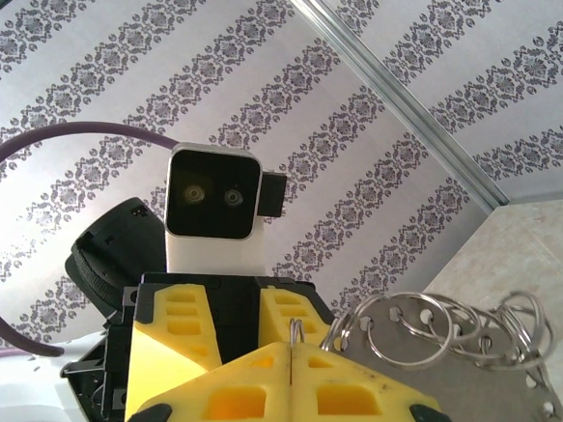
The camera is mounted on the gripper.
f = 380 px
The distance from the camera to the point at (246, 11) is 776 millimetres.
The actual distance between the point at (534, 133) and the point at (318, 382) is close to 691 millimetres.
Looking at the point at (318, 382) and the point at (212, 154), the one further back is the point at (212, 154).
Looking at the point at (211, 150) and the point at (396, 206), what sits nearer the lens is the point at (211, 150).
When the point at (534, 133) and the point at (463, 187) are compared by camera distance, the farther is the point at (463, 187).
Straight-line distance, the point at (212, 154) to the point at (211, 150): 3 millimetres.
